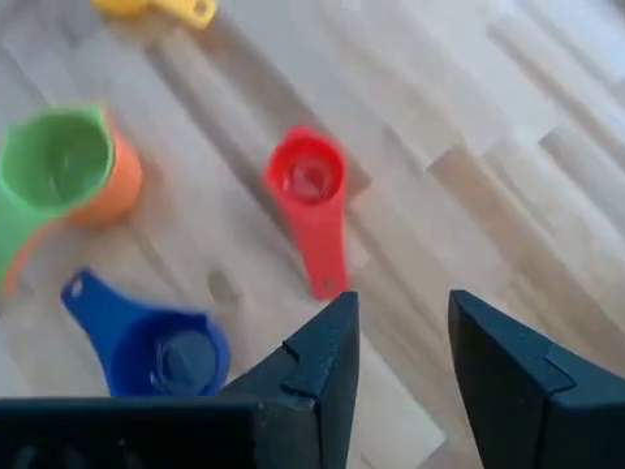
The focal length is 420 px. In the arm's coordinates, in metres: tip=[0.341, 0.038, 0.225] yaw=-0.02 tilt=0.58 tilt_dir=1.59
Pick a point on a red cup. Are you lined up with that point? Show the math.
Red cup: at (310, 189)
Spot straight below the gripper: (389, 324)
Error right in the image ≈ -0.066 m
Error up in the image ≈ 0.110 m
Image right, in the arm's axes = (cos(yaw), sin(yaw)) = (cos(-0.02), sin(-0.02)) = (1.000, -0.020)
Image up, in the arm's axes = (-sin(yaw), cos(yaw)) = (0.020, 1.000)
Move = error right × image right + error up × image up = -0.066 × (1.000, -0.020) + 0.110 × (0.020, 1.000) = (-0.064, 0.111) m
Goal = tip + move = (0.341, 0.038) + (-0.064, 0.111) = (0.277, 0.149) m
Distance to move = √((-0.064)² + 0.111²) = 0.128 m
Lined up (within 0.02 m)? 0.128 ≥ 0.02, so no
